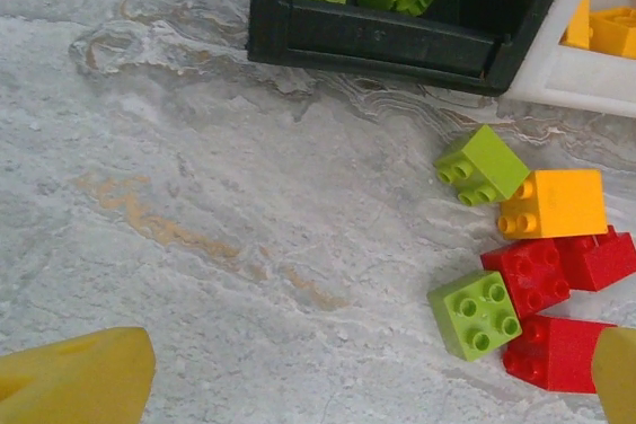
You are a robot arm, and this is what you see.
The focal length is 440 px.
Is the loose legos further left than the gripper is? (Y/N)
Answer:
N
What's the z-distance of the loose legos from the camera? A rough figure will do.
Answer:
8 inches
